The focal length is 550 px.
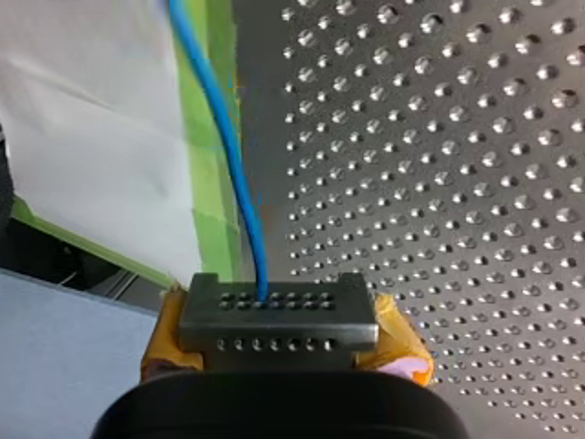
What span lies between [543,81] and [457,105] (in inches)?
1.50

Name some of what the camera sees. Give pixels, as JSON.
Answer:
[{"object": "blue cable", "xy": [231, 156]}]

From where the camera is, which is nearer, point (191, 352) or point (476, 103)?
point (191, 352)

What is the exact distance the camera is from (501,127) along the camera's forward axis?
262 mm

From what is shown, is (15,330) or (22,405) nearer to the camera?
(15,330)

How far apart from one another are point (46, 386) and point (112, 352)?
16.6cm

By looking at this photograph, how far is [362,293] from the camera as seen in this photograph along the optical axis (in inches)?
4.85

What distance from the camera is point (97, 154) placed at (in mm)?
457

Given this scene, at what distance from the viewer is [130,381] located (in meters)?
0.62

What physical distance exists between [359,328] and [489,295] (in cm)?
24.7

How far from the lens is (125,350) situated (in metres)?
0.59

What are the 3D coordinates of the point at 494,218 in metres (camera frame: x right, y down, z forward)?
(0.107, 0.000, 0.297)

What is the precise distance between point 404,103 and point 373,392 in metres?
0.22

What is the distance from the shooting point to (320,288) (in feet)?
0.41

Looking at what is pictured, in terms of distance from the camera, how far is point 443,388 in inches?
16.75

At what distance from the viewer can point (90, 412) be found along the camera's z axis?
2.309 ft

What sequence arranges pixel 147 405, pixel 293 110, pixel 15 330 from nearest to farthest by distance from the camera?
pixel 147 405
pixel 293 110
pixel 15 330

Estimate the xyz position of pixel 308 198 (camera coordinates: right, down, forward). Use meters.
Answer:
(0.010, -0.014, 0.356)
